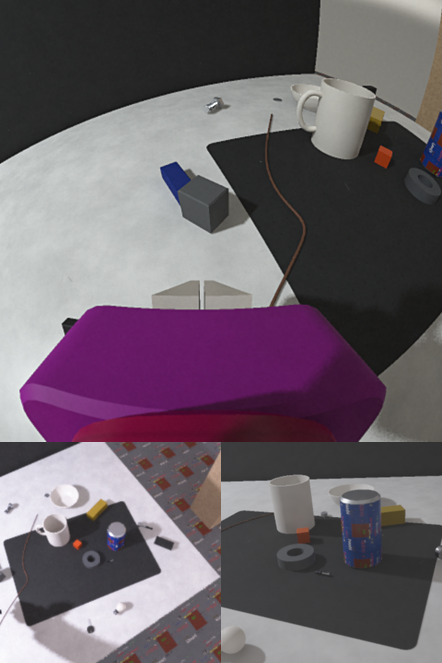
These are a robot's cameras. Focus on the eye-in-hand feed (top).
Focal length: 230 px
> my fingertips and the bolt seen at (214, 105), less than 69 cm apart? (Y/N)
Y
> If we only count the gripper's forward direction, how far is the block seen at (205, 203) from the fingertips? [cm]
9.9 cm
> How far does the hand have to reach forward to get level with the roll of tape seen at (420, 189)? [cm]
12.8 cm
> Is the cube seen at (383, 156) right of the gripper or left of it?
right
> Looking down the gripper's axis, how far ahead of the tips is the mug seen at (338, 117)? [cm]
17.9 cm
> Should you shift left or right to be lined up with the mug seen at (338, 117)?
right
